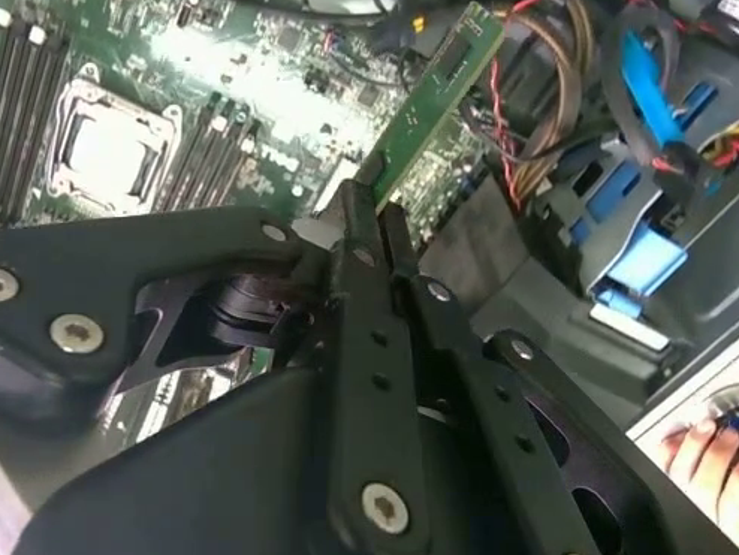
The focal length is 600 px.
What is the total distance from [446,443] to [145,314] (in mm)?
53

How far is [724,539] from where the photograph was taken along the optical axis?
0.317 feet

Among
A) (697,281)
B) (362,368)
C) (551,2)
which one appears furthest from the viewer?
(697,281)

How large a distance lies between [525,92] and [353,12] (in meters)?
0.116

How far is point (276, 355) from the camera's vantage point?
0.377ft

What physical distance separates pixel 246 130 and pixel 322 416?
0.320m

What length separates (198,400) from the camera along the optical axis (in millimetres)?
448

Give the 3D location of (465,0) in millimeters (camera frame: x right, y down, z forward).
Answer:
(42, -121, 257)

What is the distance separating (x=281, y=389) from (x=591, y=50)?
23.7 centimetres

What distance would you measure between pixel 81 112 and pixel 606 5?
0.983ft

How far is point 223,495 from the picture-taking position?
0.066 meters

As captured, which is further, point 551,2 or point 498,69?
point 498,69

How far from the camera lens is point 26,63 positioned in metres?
0.339

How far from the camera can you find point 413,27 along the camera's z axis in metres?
0.260

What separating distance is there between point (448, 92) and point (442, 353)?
78 millimetres

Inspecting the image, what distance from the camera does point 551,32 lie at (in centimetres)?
25.3

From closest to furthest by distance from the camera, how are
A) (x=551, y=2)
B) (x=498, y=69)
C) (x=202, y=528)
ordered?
1. (x=202, y=528)
2. (x=551, y=2)
3. (x=498, y=69)

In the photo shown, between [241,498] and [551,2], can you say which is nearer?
[241,498]

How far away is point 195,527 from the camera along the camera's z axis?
2.42 inches

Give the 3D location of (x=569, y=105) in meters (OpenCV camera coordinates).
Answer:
(0.090, -0.078, 0.270)

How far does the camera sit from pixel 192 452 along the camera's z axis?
0.069 meters

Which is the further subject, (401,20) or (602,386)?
(602,386)

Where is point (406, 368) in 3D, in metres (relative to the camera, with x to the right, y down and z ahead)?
(0.005, 0.014, 0.093)
